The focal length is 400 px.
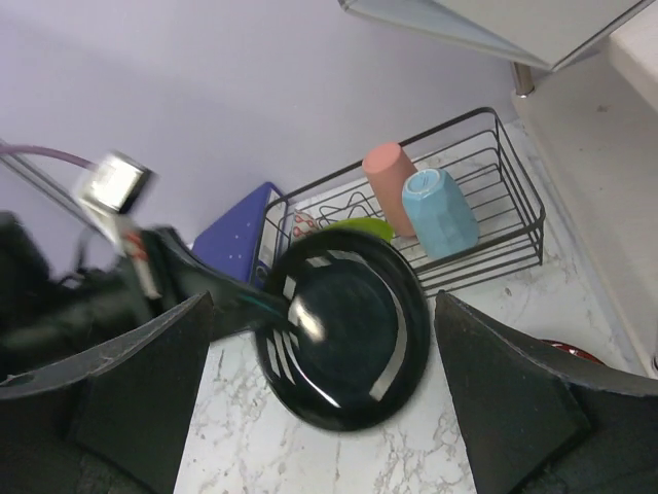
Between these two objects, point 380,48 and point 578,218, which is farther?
point 380,48

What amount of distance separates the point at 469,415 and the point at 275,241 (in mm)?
695

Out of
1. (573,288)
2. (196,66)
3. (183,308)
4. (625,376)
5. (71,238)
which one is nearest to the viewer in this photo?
(625,376)

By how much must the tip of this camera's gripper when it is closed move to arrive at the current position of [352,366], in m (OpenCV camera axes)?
(0.020, 0.064, 0.139)

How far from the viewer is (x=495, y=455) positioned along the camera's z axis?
9.7cm

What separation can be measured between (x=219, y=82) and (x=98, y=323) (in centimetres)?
53.5

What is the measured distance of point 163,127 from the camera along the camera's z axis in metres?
0.778

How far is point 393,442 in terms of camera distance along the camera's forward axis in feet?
1.526

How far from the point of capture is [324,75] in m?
0.673

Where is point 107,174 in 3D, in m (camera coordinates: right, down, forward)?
(-0.159, -0.053, 0.289)

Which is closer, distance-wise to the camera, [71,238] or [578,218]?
[578,218]

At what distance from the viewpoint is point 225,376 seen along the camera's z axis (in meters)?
0.672

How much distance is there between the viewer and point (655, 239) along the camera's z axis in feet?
1.280

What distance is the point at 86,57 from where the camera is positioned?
2.254 feet

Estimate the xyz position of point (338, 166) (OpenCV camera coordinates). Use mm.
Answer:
(23, -165, 811)

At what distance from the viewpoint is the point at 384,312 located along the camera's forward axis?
0.276 meters

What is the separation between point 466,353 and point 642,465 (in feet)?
0.197

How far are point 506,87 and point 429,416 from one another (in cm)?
53.0

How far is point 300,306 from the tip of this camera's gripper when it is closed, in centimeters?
17.5

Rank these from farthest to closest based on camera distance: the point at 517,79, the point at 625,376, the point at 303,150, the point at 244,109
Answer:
the point at 303,150, the point at 244,109, the point at 517,79, the point at 625,376

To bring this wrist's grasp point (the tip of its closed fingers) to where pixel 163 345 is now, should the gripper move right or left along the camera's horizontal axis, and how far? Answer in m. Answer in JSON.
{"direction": "left", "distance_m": 0.042}

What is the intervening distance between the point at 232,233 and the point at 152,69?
0.329 m

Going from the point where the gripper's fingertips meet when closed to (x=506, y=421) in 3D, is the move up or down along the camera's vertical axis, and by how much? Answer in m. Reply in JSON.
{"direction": "down", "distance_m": 0.019}

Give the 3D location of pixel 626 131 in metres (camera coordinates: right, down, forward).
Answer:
(0.367, -0.143, 0.487)

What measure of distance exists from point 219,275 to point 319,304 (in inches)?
3.25

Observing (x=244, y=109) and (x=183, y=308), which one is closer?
(x=183, y=308)

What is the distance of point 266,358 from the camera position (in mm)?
314
